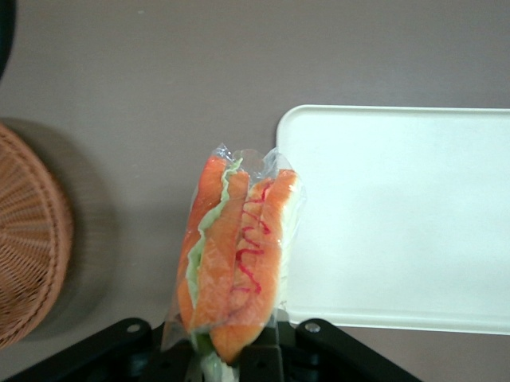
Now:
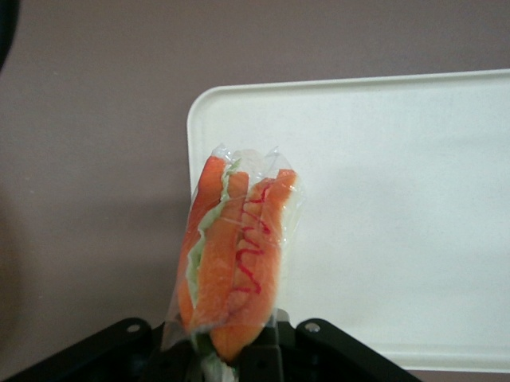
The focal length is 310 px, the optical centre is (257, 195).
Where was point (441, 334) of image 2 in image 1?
[457, 305]
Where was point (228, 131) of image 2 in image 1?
[306, 139]
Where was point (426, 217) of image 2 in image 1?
[452, 214]
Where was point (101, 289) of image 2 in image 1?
hidden
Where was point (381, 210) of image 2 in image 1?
[418, 207]
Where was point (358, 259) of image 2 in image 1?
[399, 244]
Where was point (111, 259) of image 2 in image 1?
hidden
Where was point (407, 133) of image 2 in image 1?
[442, 150]
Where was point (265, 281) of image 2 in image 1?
moved
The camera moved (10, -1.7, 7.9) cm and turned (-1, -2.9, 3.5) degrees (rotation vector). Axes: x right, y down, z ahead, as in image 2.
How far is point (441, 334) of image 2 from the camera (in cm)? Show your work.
Match in image 1: (457, 305)
Lens distortion: small
With the camera's turn undone = (457, 305) rotated by (1, 2.9, -3.5) degrees = (485, 289)
Shift in y = 289 - 334 = -45 px
Pixels from centre = 289 - 195 = 94 px
Depth = (focal length · move down - pixels from centre · move ahead) / shift = (310 · (-1.7) - 94 · 7.9) / (-45) = (-527 - 742.6) / (-45) = -1269.6 / (-45) = 28.2 cm
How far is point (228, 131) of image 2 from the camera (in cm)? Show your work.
Match in image 1: (306, 139)
Lens distortion: small
With the camera's turn undone = (306, 139) rotated by (1, 2.9, -3.5) degrees = (319, 129)
Shift in x = 319 - 228 = 91 px
Pixels from centre = 319 - 257 = 62 px
Depth = (focal length · move right - pixels from centre · move ahead) / shift = (310 · 10 - 62 · 7.9) / 91 = (3100 - 489.8) / 91 = 2610.2 / 91 = 28.7 cm
